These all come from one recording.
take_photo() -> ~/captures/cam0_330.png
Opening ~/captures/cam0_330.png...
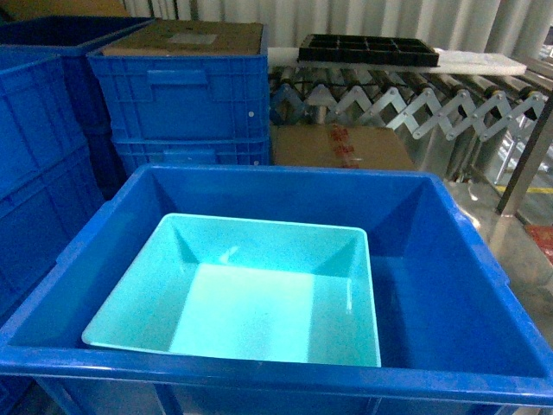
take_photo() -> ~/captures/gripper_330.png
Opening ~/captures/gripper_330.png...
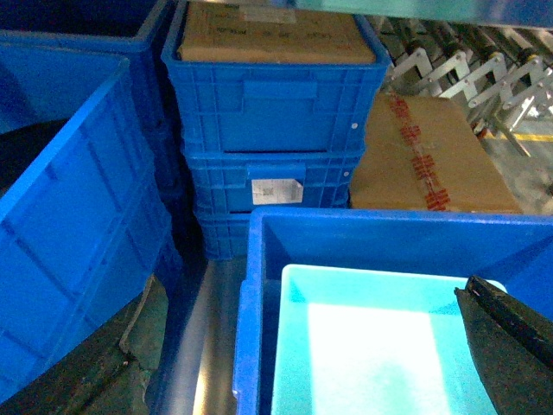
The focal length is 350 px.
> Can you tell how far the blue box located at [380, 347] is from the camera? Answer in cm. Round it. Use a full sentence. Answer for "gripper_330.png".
Measured from the camera, the blue box located at [380, 347] is 52 centimeters away.
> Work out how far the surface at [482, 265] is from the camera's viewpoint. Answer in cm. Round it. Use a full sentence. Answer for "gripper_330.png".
Along the camera's viewing axis, the surface at [482, 265] is 57 centimeters out.
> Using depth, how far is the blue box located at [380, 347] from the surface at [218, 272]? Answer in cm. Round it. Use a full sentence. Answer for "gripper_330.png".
Between the blue box located at [380, 347] and the surface at [218, 272], the distance is 40 centimeters.
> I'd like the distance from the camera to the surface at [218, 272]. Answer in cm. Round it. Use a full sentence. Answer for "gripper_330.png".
Along the camera's viewing axis, the surface at [218, 272] is 79 centimeters out.
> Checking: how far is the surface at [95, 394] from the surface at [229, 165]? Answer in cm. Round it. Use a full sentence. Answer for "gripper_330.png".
From the surface at [95, 394] to the surface at [229, 165] it is 54 centimeters.
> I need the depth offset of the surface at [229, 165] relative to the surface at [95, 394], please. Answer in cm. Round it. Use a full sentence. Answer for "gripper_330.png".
The depth of the surface at [229, 165] exceeds that of the surface at [95, 394] by 52 centimeters.
